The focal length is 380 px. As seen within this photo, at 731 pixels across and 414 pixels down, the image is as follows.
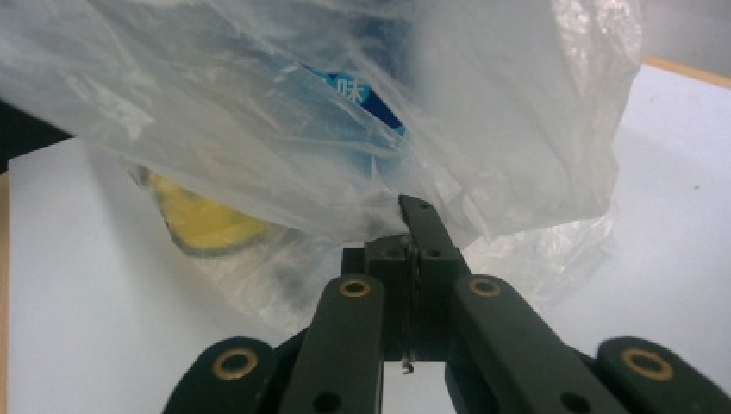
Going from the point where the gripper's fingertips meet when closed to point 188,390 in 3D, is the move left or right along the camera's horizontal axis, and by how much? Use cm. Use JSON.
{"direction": "left", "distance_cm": 3.2}

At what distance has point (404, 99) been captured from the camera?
0.382 ft

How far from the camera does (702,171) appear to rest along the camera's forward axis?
236 millimetres

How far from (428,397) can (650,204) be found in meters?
0.18

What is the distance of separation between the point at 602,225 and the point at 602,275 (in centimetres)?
3.3

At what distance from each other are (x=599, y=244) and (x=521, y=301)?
0.17 metres

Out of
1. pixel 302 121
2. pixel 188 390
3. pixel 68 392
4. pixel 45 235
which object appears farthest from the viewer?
pixel 45 235

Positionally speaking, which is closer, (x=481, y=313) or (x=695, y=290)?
(x=481, y=313)

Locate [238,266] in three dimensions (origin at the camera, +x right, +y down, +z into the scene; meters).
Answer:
(-0.071, 0.034, 0.211)

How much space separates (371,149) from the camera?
0.11 metres

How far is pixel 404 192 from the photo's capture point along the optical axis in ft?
0.38

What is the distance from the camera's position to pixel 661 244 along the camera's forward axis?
0.20 m

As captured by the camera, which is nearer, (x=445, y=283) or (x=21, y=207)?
(x=445, y=283)

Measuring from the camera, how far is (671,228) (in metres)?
0.21

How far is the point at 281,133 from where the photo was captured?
0.371 feet

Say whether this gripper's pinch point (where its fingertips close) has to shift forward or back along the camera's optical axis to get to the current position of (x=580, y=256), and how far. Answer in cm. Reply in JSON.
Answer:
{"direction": "forward", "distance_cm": 8.7}

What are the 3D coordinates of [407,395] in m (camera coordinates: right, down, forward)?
(0.019, 0.082, 0.162)

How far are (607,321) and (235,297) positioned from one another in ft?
0.62

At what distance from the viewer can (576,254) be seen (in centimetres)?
20.0

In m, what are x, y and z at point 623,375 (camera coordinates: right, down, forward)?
(0.036, 0.024, 0.052)

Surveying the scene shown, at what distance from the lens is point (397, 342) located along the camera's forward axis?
81mm

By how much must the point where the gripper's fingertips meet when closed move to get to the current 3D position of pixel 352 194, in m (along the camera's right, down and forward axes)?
(-0.012, -0.010, -0.001)

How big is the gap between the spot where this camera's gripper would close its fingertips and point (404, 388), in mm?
90

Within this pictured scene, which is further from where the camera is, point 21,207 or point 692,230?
point 21,207

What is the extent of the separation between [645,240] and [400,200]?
0.17 meters

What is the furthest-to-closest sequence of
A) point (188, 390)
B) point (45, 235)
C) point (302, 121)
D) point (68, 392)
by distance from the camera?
point (45, 235) → point (68, 392) → point (302, 121) → point (188, 390)

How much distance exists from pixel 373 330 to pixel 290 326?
0.14 m
